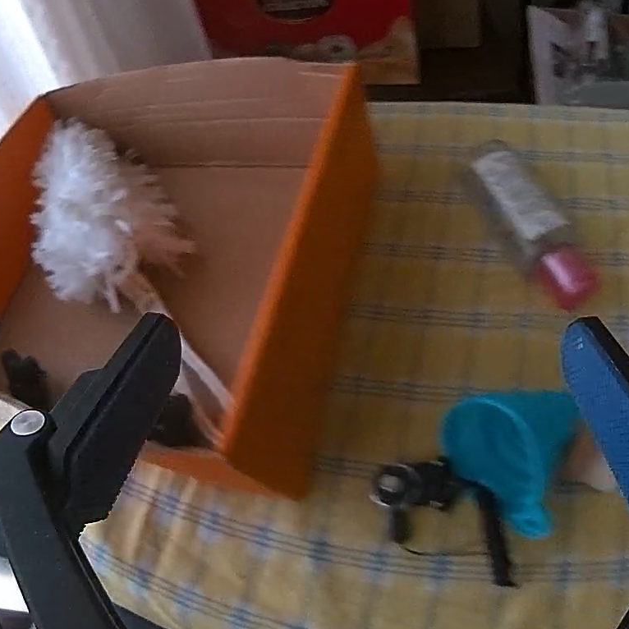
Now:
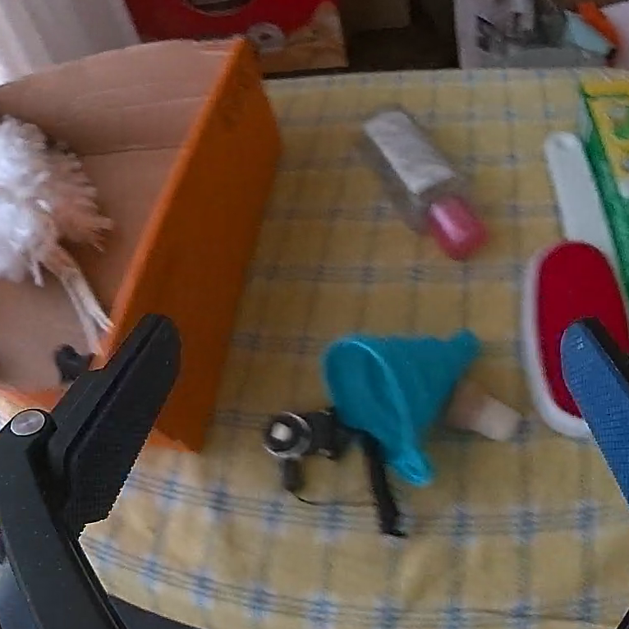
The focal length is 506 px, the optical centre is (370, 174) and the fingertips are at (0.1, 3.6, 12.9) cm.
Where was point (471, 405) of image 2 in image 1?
[585, 458]
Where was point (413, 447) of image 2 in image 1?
[537, 502]
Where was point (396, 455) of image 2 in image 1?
[514, 509]
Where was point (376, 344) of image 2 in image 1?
[504, 399]
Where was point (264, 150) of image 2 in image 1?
[366, 179]
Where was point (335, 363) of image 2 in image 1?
[458, 417]
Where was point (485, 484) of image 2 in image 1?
[589, 533]
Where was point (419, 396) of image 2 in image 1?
[547, 454]
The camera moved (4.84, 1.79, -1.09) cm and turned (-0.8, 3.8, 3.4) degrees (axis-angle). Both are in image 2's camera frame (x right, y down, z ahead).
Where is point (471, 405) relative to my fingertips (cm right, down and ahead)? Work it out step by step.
Match in image 1: (585, 458)
Lens distortion: too large to triangulate
Depth ≈ 21.0 cm
Right of the camera ≈ 4.6 cm
Down from the camera ≈ 10.5 cm
Offset = (right, down, depth) - fingertips = (4.6, 10.5, 21.0) - (0.1, 3.6, 12.9) = (4.5, 6.9, 8.1) cm
Between the fingers? no
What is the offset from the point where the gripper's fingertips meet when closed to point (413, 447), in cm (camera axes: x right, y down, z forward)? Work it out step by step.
Match in image 1: (537, 502)
Lens distortion: too large to triangulate
Depth ≈ 18.5 cm
Right of the camera ≈ 1.7 cm
Down from the camera ≈ 11.1 cm
Offset = (right, down, depth) - fingertips = (1.7, 11.1, 18.5) - (0.1, 3.6, 12.9) = (1.6, 7.5, 5.6) cm
Between the fingers? no
